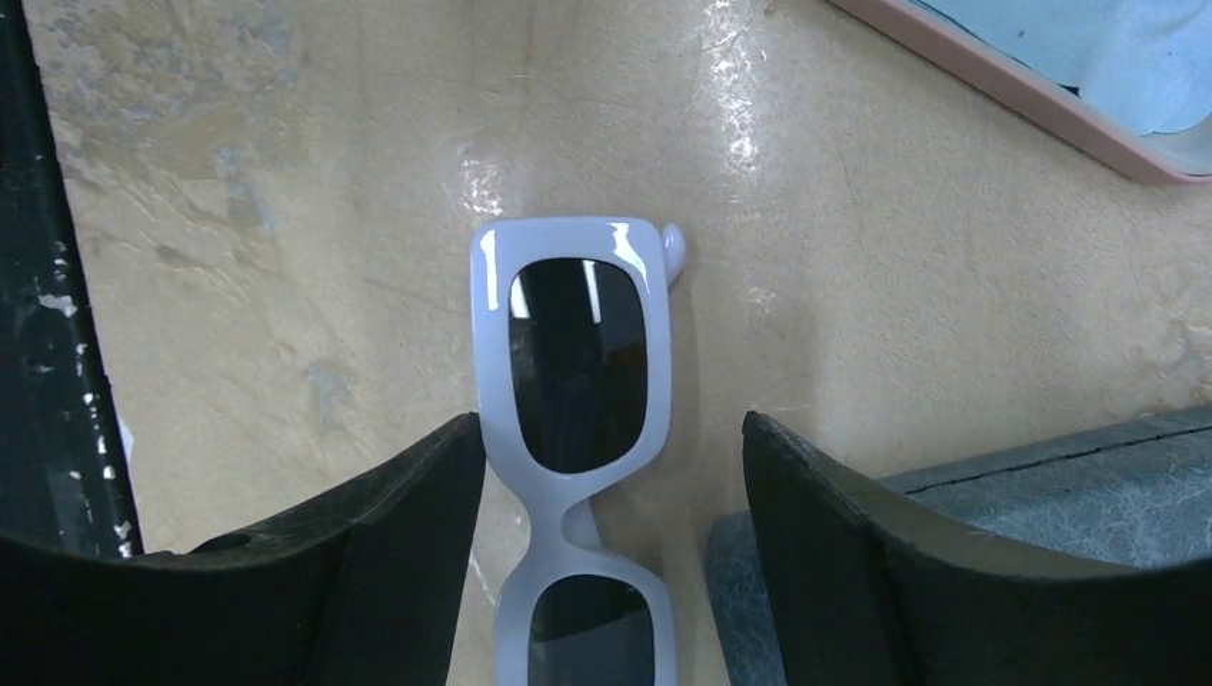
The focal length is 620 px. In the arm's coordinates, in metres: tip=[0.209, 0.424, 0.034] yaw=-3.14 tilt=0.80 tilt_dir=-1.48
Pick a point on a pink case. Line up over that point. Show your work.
Pink case: at (1164, 157)
Where the gripper would land: (609, 461)
Offset right in the picture ≈ 0.128 m
Offset up in the picture ≈ 0.071 m
Picture right, in the arm's axes = (cos(yaw), sin(yaw)) = (cos(-3.14), sin(-3.14)) = (-1.000, -0.002)
Picture up, in the arm's axes = (-sin(yaw), cos(yaw)) = (0.002, -1.000)
Move = offset right · picture right + offset up · picture up = 0.128 · (-1.000, -0.002) + 0.071 · (0.002, -1.000) = (-0.128, -0.071) m
Target = tip + move = (0.209, 0.424) + (-0.128, -0.071) = (0.081, 0.353) m
Distance to move = √((-0.128)² + (-0.071)²) = 0.146 m
Lined up before moving (within 0.02 m)? 0.146 ≥ 0.02, so no
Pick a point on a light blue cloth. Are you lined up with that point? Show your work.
Light blue cloth: at (1121, 49)
Where the gripper would land: (609, 461)
Offset right in the picture ≈ 0.115 m
Offset up in the picture ≈ 0.095 m
Picture right, in the arm's axes = (cos(yaw), sin(yaw)) = (cos(-3.14), sin(-3.14)) = (-1.000, -0.002)
Picture up, in the arm's axes = (-sin(yaw), cos(yaw)) = (0.002, -1.000)
Move = offset right · picture right + offset up · picture up = 0.115 · (-1.000, -0.002) + 0.095 · (0.002, -1.000) = (-0.115, -0.095) m
Target = tip + move = (0.209, 0.424) + (-0.115, -0.095) = (0.094, 0.329) m
Distance to move = √((-0.115)² + (-0.095)²) = 0.149 m
Lined up (within 0.02 m)? 0.149 ≥ 0.02, so no
